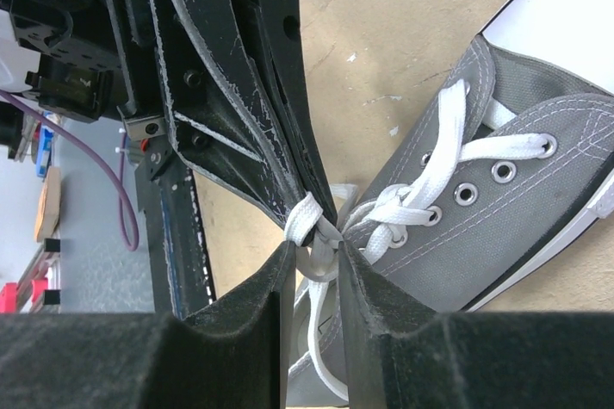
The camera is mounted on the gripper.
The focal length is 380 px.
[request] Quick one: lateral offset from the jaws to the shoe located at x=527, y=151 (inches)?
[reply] That's 3.1in to the right.
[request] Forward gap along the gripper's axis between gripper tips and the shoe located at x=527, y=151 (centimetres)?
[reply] About 2.2cm.
